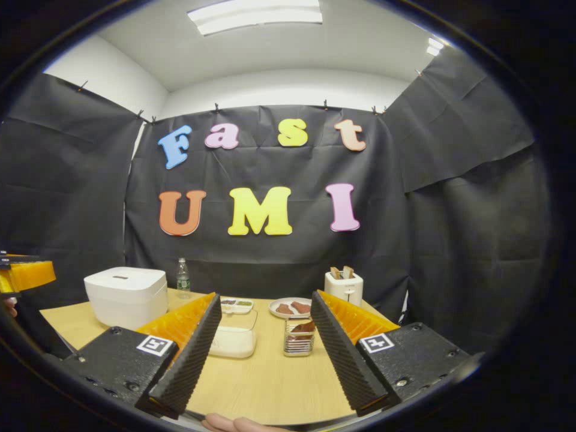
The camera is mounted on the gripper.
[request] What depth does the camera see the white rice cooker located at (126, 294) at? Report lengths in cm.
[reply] It's roughly 32.3 centimetres from the lens.
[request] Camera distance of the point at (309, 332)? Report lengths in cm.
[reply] Its depth is about 38.9 centimetres.
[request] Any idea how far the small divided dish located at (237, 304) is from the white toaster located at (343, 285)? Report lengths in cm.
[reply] Straight line: 43.7 centimetres.
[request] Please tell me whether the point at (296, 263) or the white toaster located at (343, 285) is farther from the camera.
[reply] The point at (296, 263) is the farther one.
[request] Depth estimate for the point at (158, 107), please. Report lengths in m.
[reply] The camera is 1.614 metres from the point at (158, 107).
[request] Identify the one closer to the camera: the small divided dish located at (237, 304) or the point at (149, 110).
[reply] The small divided dish located at (237, 304), it seems.
